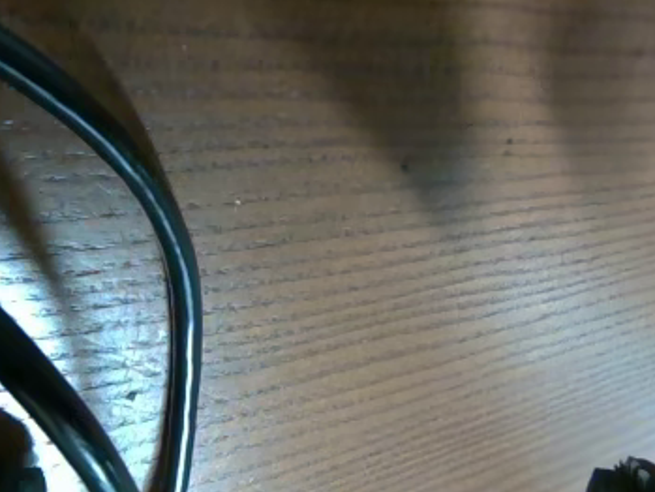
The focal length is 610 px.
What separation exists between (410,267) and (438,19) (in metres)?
0.047

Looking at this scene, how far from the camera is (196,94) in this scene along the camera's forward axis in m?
0.086

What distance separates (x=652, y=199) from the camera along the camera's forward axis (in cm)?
16.5

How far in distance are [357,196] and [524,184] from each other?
0.145ft

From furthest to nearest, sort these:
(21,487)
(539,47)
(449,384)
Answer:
(449,384)
(539,47)
(21,487)

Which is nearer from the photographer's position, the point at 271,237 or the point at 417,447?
the point at 271,237

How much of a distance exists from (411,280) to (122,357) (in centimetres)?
5.9

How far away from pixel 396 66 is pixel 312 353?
0.182 feet

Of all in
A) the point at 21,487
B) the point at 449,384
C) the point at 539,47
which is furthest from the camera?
the point at 449,384

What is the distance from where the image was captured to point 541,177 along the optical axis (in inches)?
5.32

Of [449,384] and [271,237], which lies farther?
[449,384]

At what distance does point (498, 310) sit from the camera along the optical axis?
0.148 meters

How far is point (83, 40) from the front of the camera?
7.5 centimetres

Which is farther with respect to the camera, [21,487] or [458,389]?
[458,389]

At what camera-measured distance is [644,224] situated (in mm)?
168

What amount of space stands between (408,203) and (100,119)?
59mm

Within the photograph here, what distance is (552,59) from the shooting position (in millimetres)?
121

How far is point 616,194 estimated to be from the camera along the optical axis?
0.155 m

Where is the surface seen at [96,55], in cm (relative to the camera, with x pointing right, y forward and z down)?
(-2.9, 7.6, -2.4)

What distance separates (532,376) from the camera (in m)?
0.171

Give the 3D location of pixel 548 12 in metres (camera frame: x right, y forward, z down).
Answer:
(0.041, 0.115, -0.043)

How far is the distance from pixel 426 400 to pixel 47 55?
0.112m

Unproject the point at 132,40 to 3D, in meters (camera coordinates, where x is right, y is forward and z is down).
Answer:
(-0.025, 0.078, -0.026)
